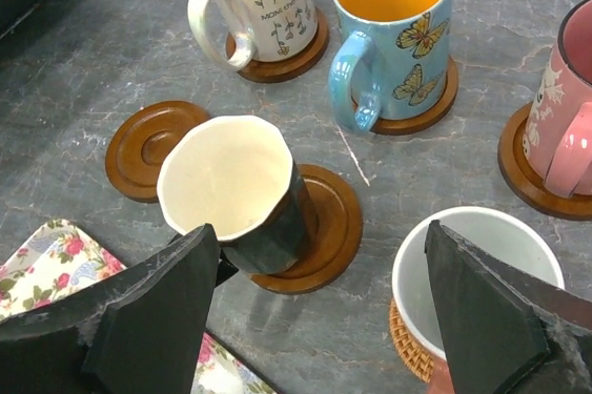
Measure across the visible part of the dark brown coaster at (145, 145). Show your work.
Physical span ~ 10.5 cm
Edge pixels: (120, 191), (178, 100)
Apparent span = sqrt((178 - 120)**2 + (191 - 100)**2) = 108 px
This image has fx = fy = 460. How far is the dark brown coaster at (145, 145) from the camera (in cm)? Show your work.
Depth = focal length * physical span / apparent span = 460 * 10.5 / 108 = 44.7 cm
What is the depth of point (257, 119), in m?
0.279
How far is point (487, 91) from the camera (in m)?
0.407
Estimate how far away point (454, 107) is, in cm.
40.6
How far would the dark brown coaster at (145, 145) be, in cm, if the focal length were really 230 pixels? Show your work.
Depth = focal length * physical span / apparent span = 230 * 10.5 / 108 = 22.4 cm
